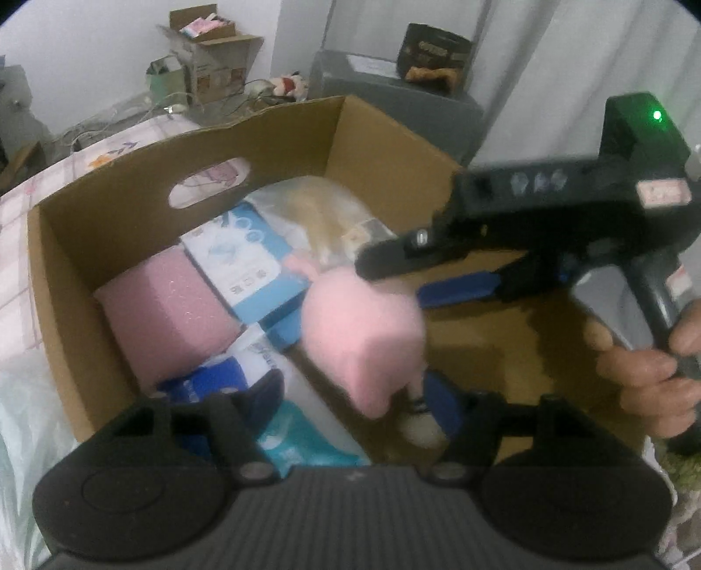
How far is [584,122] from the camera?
2.417 ft

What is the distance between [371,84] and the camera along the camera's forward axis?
2.503 ft

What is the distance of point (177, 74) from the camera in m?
1.04

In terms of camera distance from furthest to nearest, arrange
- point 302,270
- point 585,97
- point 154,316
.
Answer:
point 585,97 → point 302,270 → point 154,316

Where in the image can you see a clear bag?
(316,206)

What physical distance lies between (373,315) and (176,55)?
171.1cm

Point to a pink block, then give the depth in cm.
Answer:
(167, 316), 19.8 cm

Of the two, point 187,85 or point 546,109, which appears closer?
point 546,109

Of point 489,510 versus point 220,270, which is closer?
point 489,510

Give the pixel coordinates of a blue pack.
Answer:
(250, 259)

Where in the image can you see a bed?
(18, 246)

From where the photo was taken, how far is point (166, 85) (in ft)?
3.46

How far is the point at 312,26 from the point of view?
1.08m

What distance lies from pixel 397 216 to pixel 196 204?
169mm

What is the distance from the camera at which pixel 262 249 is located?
24.7 centimetres

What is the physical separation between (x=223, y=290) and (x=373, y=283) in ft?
0.37

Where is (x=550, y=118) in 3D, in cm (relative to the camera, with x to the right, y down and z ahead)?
(63.0, -58.5, 79.5)

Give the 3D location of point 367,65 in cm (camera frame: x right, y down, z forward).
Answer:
(3.9, -74.9, 85.4)

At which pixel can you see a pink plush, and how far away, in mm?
[364, 338], 164 mm

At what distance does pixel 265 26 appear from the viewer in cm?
100.8

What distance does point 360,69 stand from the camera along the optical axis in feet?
2.69

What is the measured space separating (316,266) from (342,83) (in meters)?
0.76

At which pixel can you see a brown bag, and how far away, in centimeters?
(434, 53), 72.4 centimeters
